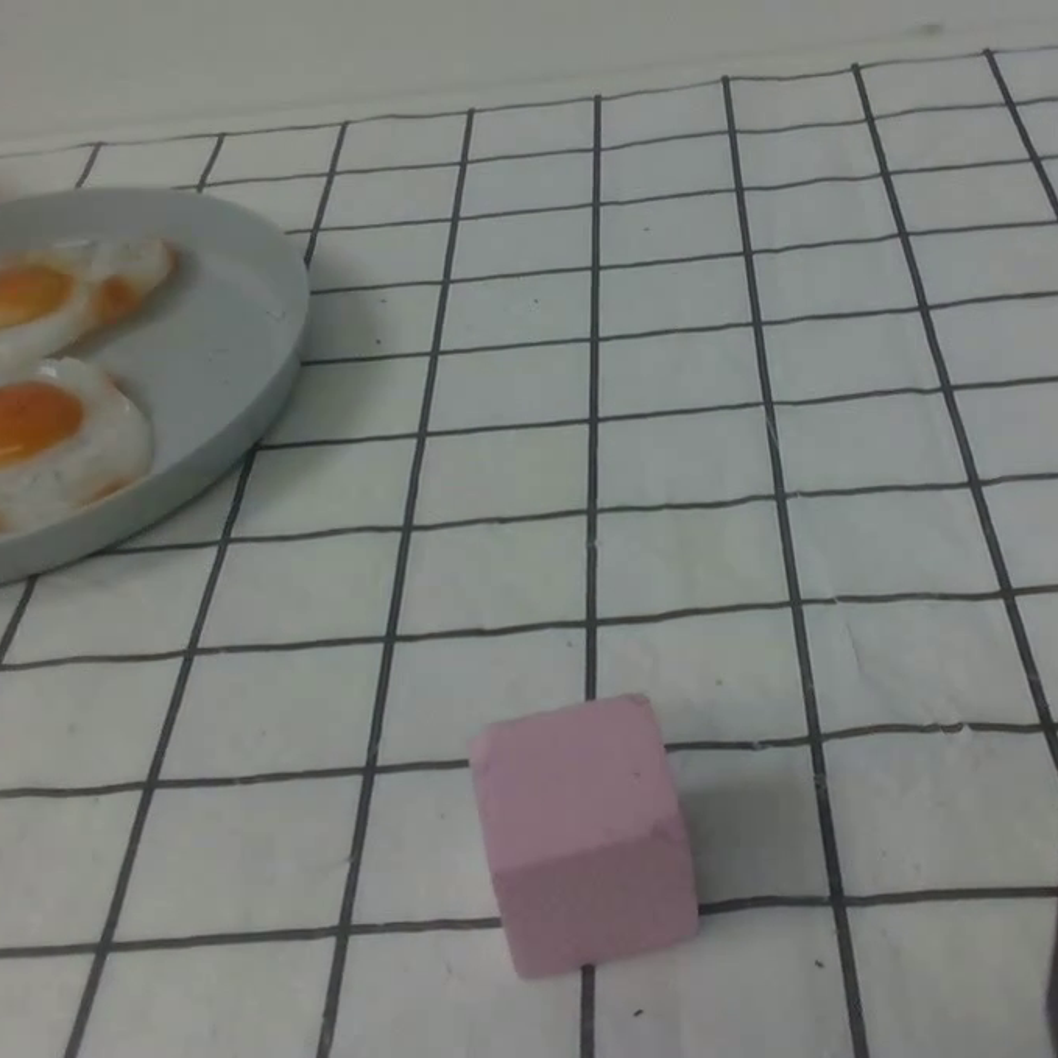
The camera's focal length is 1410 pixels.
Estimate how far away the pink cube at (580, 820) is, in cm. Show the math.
Real size ≈ 4.6 cm
Opposite edges: (555, 711), (612, 957)
Apparent size = sqrt((612 - 555)^2 + (957 - 711)^2) = 253 px
Distance from the camera = focal length * real size / apparent size = 1410 * 4.6 / 253 = 25.6 cm
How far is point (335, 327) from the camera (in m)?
0.44
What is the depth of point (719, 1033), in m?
0.25
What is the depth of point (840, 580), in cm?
32.9
